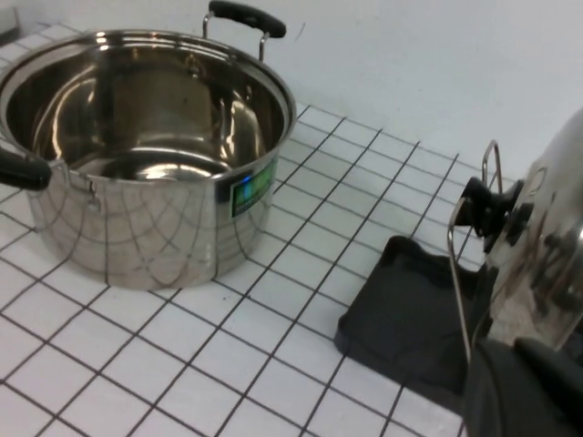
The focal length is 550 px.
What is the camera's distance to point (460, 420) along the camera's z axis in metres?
0.413

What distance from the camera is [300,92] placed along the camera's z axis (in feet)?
2.329

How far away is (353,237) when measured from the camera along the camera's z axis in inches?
21.38

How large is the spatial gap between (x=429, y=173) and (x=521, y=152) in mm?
108

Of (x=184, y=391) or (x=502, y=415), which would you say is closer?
(x=502, y=415)

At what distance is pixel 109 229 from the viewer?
15.58 inches

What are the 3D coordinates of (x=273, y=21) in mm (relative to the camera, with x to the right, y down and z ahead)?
(-14, -190, 504)

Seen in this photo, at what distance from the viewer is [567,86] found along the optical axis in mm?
573

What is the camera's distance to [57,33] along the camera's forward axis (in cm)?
75.1

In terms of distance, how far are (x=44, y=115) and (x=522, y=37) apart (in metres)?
0.462

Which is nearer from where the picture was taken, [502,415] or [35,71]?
[502,415]

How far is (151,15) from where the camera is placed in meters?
0.724

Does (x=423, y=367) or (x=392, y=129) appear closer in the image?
(x=423, y=367)

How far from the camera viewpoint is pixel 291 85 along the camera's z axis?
2.324ft

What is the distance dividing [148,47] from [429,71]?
31.1 cm

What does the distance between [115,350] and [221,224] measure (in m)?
0.123

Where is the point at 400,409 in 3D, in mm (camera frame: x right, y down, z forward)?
(83, 133, 412)

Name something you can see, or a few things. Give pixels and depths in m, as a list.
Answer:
- rack (410, 319): 0.475 m
- lid (547, 237): 0.299 m
